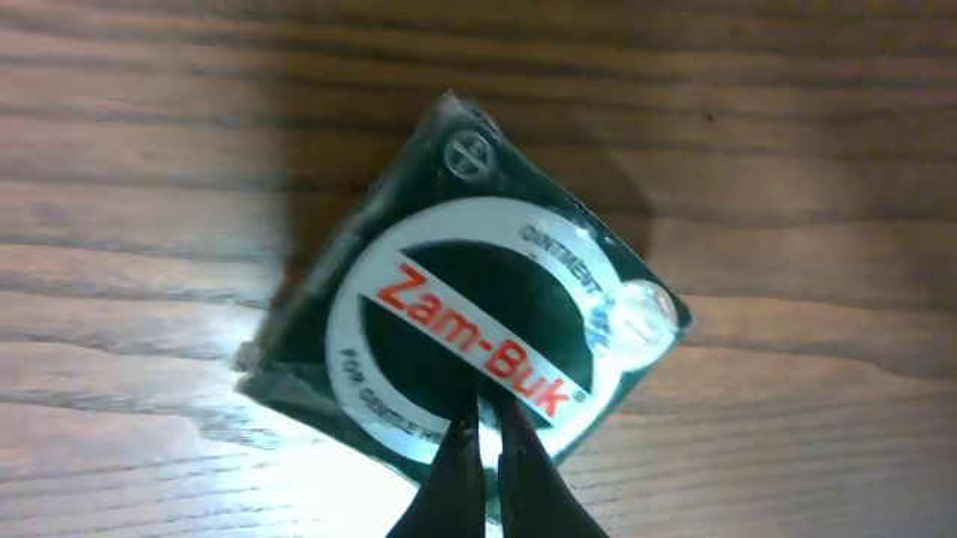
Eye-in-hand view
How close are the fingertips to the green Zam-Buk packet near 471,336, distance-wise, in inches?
0.8 inches
